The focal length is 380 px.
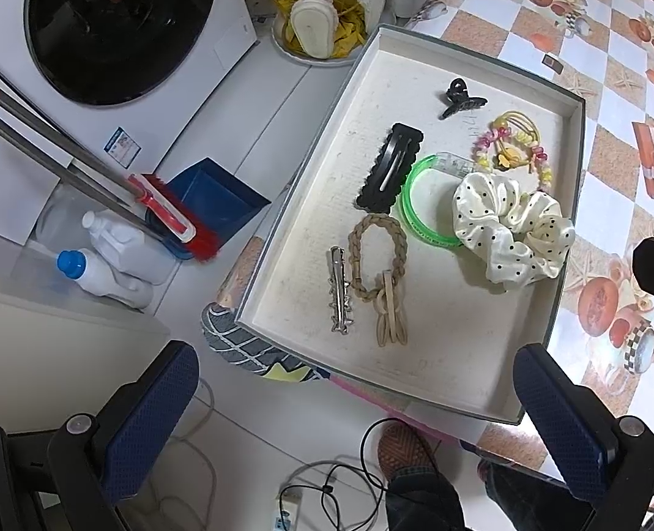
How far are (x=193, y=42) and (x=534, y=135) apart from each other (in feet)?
2.781

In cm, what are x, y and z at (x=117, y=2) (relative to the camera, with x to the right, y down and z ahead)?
(-43.3, -50.5, 52.8)

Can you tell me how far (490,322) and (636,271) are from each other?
0.177 meters

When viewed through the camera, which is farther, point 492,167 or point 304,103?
point 304,103

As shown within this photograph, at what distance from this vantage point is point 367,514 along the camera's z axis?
0.751 meters

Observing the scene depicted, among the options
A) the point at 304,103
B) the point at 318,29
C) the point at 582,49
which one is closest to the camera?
the point at 582,49

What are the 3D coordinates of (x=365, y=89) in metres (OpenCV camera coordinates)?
(0.035, -0.165, 0.324)

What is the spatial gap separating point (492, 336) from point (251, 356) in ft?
0.863

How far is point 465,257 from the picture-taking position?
0.281m

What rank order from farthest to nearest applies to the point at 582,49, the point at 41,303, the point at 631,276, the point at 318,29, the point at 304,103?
the point at 304,103 → the point at 318,29 → the point at 41,303 → the point at 582,49 → the point at 631,276

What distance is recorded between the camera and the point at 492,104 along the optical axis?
30.8 centimetres

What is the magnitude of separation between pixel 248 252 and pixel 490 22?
1.201 ft

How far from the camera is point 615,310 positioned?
26.0 centimetres

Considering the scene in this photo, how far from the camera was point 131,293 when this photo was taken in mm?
834

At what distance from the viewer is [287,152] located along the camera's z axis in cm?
96.9

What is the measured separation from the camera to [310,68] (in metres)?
1.023

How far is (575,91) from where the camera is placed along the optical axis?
309 mm

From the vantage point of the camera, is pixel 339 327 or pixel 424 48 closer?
pixel 339 327

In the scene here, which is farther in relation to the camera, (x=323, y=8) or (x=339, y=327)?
(x=323, y=8)

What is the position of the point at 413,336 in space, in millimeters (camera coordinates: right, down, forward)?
(64, 54, 275)

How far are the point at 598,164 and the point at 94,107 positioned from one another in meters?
0.892

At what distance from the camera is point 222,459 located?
2.676 feet
